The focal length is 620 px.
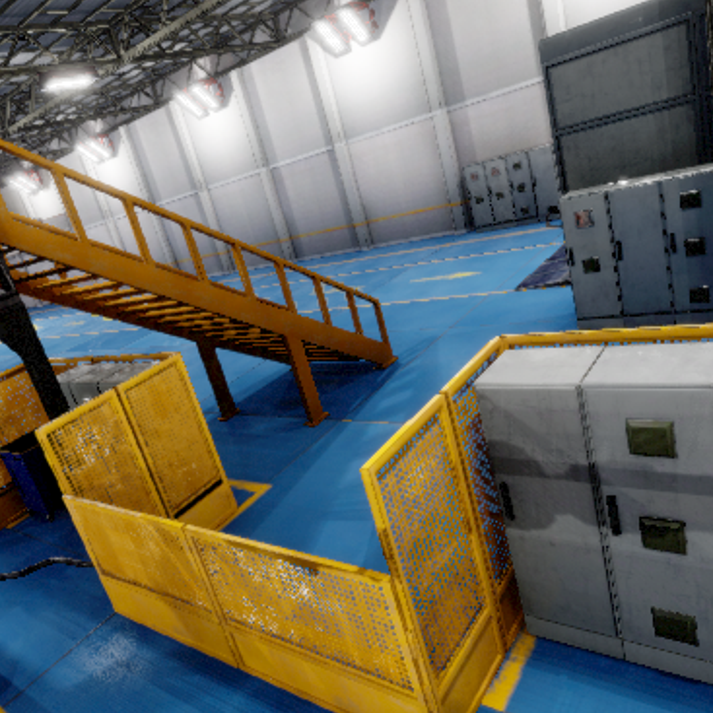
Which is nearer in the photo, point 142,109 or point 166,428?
point 166,428

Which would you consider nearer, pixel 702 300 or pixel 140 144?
pixel 702 300

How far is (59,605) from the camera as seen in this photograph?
6877 millimetres

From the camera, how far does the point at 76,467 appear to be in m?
6.44

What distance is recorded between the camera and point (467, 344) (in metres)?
11.7

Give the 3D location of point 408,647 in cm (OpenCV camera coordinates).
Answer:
(30, 182, 388)

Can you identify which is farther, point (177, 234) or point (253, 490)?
point (177, 234)

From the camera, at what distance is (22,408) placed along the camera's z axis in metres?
9.55

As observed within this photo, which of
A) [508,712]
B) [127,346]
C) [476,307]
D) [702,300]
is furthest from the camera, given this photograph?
[127,346]

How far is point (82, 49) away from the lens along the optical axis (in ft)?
62.8

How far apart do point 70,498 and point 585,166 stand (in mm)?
9086

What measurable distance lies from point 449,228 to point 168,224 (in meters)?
15.2

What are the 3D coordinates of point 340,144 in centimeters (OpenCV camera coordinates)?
(-73, -785, 2347)

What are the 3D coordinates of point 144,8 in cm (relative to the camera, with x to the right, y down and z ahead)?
(-605, -980, 1723)

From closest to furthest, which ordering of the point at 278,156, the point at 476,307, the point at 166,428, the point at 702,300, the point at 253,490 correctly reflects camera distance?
the point at 166,428, the point at 253,490, the point at 702,300, the point at 476,307, the point at 278,156

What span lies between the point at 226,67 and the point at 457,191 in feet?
36.4

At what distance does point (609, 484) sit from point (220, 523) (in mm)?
5107

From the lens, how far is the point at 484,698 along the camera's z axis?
459 cm

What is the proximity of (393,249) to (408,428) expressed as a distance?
19.9 m

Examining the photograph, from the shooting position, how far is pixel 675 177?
30.8 feet

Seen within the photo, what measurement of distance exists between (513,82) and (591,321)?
1188 centimetres

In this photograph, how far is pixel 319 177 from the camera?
24815 mm

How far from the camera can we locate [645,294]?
33.4ft
